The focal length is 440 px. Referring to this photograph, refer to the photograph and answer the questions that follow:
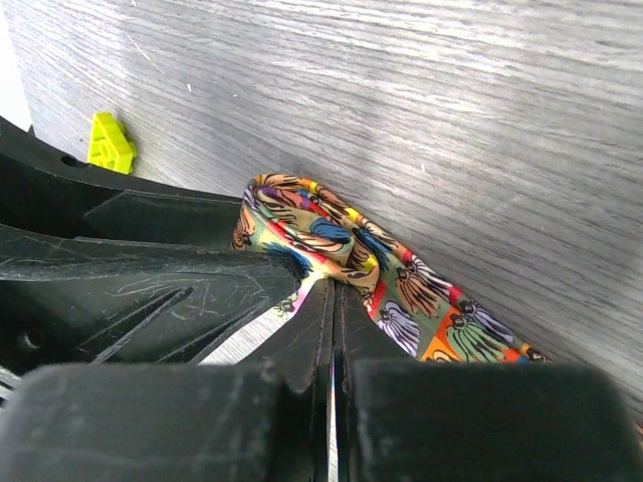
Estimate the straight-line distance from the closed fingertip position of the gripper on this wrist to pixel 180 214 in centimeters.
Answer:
6.2

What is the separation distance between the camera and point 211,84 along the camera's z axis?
0.624ft

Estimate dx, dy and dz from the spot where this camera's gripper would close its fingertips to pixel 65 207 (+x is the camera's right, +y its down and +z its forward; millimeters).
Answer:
(-93, -29, 5)

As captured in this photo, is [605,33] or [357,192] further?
[357,192]

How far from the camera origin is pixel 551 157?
100 mm

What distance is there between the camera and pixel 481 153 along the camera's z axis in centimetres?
11.2

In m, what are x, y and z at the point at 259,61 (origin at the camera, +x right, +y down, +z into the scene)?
(-0.023, -0.067, 0.163)

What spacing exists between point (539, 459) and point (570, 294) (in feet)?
0.299

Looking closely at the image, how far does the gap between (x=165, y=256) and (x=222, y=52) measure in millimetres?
93

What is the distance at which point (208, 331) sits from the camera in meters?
0.148

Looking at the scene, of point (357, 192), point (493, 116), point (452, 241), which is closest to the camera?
point (493, 116)

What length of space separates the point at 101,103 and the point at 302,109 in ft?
0.626

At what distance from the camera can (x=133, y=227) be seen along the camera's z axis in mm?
161

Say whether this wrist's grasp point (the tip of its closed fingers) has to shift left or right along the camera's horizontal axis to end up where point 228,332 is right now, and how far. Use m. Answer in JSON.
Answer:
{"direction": "left", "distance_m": 0.035}

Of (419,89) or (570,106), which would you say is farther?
(419,89)

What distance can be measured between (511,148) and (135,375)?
0.101 m

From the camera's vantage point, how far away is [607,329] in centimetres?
10.3

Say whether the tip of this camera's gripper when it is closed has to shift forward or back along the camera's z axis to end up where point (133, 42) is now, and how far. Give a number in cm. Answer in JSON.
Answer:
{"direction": "forward", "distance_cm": 8.0}

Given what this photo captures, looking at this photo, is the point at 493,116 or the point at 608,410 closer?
the point at 608,410

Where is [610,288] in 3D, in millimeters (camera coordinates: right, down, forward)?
(69, 11, 99)

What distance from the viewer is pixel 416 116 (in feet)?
0.402

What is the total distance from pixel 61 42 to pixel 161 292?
256mm

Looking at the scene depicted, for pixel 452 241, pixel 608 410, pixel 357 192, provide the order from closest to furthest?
pixel 608 410
pixel 452 241
pixel 357 192

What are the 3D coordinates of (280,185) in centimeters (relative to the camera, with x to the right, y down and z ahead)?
(-1.4, -2.0, 15.5)

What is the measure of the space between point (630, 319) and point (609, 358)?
13 millimetres

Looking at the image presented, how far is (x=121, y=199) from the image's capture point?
154 mm

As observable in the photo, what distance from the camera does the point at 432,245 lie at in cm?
13.3
